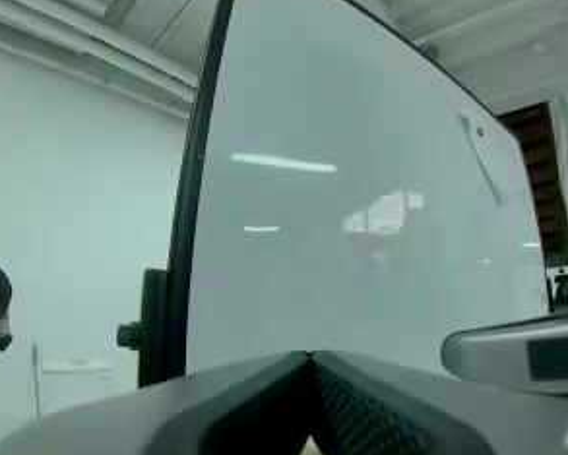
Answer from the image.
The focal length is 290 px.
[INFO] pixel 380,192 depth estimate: 16 inches
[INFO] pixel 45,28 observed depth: 47 inches
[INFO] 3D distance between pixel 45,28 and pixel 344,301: 81 inches
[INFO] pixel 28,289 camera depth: 54 inches
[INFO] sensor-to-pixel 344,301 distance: 14 inches
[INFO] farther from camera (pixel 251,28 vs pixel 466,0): Pixel 466,0
